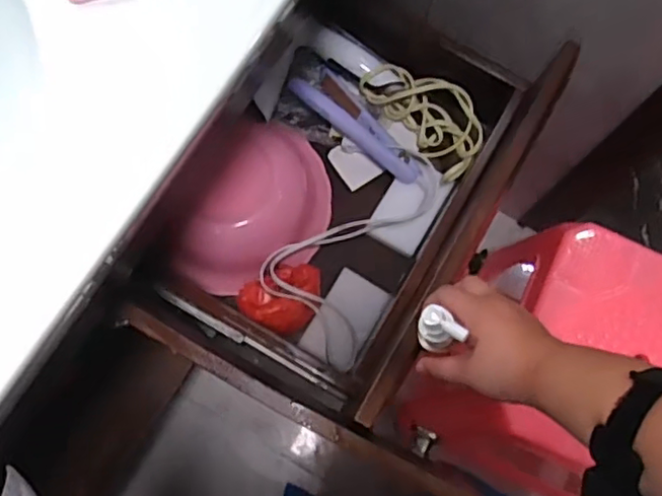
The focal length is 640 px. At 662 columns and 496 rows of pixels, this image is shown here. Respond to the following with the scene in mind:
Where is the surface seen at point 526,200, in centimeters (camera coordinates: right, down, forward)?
(35.3, -8.6, 114.6)

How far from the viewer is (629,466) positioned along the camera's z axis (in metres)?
0.359

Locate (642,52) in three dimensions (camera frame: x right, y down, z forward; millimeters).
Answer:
(366, -230, 741)

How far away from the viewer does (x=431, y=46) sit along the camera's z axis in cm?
71.4

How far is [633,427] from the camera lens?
352 mm

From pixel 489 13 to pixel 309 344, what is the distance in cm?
43.6

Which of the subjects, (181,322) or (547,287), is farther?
(547,287)

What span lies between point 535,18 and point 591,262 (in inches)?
11.72

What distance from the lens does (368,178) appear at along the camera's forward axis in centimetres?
74.0

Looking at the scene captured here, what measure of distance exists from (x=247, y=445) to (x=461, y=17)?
30.70 inches

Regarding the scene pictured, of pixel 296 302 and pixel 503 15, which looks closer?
pixel 296 302

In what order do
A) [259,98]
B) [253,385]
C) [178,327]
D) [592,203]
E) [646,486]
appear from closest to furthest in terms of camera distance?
[646,486], [253,385], [178,327], [259,98], [592,203]

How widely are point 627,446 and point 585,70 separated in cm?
61.0

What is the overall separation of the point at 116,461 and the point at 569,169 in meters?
0.782

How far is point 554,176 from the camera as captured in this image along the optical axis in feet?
3.351

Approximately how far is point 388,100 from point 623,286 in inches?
14.29

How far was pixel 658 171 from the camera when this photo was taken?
123.6 cm

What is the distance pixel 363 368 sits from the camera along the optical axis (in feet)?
1.977

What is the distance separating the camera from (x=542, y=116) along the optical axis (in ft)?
1.918

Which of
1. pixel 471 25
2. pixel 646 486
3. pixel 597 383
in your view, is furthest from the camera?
pixel 471 25

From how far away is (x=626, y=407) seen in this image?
359 millimetres

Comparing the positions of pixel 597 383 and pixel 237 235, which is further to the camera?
pixel 237 235

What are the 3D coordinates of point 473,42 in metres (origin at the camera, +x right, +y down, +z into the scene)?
(0.173, -0.249, 0.772)
